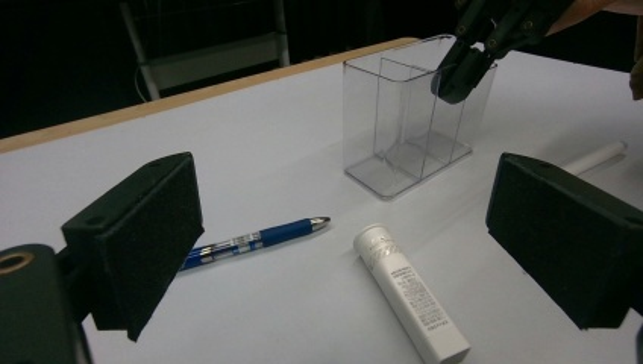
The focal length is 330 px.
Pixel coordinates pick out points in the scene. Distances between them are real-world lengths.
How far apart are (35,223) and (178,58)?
1.579 meters

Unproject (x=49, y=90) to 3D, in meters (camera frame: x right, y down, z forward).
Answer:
(-1.293, -0.437, 1.549)

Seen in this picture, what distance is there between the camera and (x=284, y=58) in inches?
74.47

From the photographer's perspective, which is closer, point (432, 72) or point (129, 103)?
point (432, 72)

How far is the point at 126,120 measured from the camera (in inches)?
18.30

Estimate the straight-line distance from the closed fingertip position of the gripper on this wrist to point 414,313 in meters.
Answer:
0.112

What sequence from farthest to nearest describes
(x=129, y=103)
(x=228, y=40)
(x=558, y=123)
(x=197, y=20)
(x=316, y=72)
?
1. (x=228, y=40)
2. (x=197, y=20)
3. (x=129, y=103)
4. (x=316, y=72)
5. (x=558, y=123)

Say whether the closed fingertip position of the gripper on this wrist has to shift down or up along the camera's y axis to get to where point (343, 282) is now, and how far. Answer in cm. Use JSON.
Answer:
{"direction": "down", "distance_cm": 7.1}

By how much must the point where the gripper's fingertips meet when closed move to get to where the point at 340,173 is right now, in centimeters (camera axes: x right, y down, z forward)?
(1.3, -0.4, 20.8)

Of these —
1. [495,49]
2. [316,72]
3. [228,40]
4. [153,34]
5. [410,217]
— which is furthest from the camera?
[228,40]

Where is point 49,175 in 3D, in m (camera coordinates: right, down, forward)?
(-0.279, -0.007, 0.334)

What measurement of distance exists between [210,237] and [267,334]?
0.097 meters

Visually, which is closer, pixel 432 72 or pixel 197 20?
pixel 432 72

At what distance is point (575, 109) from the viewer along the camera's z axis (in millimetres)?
398

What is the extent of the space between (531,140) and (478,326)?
0.800 feet

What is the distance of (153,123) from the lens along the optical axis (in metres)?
0.417

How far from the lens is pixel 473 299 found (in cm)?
20.4

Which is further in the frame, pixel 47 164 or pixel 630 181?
pixel 47 164

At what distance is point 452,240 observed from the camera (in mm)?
243

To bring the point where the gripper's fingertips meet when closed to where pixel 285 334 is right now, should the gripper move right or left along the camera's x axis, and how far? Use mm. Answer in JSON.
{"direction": "left", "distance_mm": 26}

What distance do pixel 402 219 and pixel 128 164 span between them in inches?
11.17

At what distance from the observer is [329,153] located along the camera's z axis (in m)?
0.343

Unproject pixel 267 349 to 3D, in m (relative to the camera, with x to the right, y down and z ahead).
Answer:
(-0.030, 0.094, 0.185)

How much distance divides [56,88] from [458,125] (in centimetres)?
192.0

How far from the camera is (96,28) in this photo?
147.9 centimetres

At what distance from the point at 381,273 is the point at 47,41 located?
1.889 metres

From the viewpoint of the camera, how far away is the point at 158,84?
1629 mm
